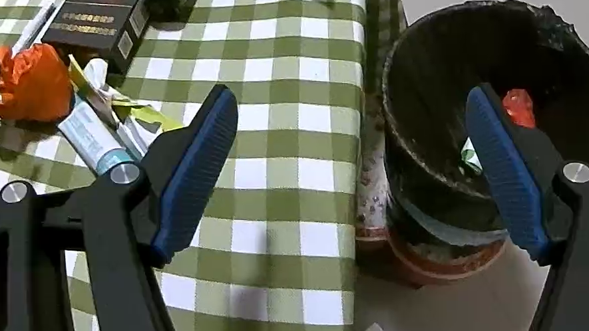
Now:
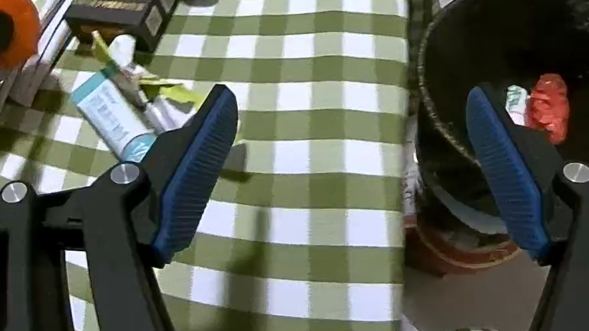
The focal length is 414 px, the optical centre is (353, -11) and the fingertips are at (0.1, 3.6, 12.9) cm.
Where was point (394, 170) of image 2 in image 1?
[345, 186]
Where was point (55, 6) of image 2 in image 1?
[34, 30]
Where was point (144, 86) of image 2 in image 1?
[116, 107]
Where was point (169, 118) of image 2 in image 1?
[139, 137]
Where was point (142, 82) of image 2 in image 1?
[114, 103]
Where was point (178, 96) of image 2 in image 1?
[146, 116]
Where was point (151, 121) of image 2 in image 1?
[123, 139]
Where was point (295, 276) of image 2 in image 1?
[254, 283]
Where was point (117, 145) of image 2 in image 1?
[93, 160]
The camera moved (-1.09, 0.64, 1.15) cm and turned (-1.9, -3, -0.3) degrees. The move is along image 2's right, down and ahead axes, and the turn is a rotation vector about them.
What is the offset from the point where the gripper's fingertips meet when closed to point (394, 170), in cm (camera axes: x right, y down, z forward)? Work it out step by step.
Same point in image 1: (345, 186)
Lens distortion: too large to triangulate
Depth by eye ≈ 14.3 cm
Right of the camera ≈ 1.5 cm
Down from the camera ≈ 6.8 cm
Offset = (right, down, depth) - fingertips = (1.5, 6.8, 14.3) - (0.1, 3.6, 12.9) = (1.4, 3.2, 1.4) cm
If I closed now, would that point be between the fingertips? no
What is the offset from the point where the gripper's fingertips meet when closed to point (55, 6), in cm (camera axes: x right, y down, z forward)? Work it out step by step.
Same point in image 1: (34, 30)
Lens distortion: too large to triangulate
Depth by eye ≈ 19.5 cm
Right of the camera ≈ -17.4 cm
Down from the camera ≈ 1.0 cm
Offset = (right, down, depth) - fingertips = (-17.4, 1.0, 19.5) - (0.1, 3.6, 12.9) = (-17.5, -2.6, 6.6) cm
If I closed now, would that point be between the fingertips? no
